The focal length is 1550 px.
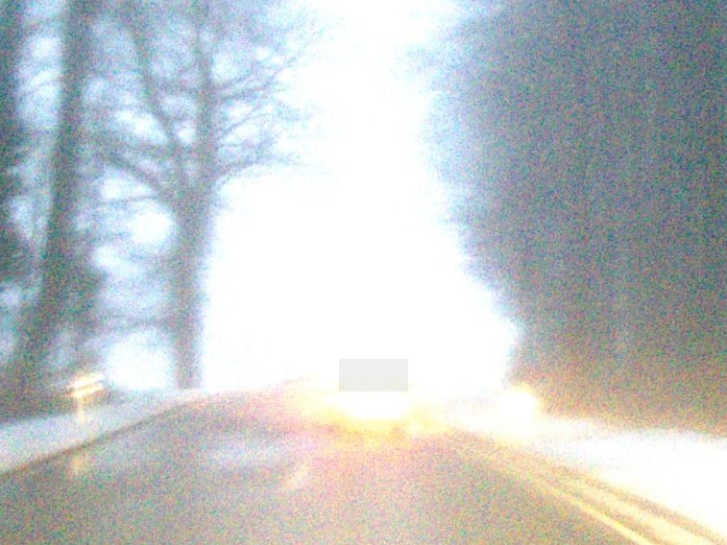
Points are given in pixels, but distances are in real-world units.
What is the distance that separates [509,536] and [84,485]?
50.9 ft

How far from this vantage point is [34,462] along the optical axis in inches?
754

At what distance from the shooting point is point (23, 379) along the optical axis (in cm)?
4319

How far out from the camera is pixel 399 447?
29.8 metres

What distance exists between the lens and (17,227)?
129 feet

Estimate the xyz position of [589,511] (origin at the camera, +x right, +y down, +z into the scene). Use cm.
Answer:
(237, 240, 1608)

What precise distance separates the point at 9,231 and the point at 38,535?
2747 cm

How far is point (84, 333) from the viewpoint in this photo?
49.2 meters

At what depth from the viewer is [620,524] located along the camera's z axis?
1441 cm

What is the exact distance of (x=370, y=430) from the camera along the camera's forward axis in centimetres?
2978

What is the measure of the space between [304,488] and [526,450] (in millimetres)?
9216

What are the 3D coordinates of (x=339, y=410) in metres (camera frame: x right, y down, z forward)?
(-0.46, 2.53, 29.94)

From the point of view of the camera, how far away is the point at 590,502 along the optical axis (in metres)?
16.4

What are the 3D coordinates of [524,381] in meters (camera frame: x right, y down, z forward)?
(2.89, 1.86, 27.68)

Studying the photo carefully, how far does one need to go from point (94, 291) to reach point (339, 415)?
21.2m

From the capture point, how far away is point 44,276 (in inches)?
1721
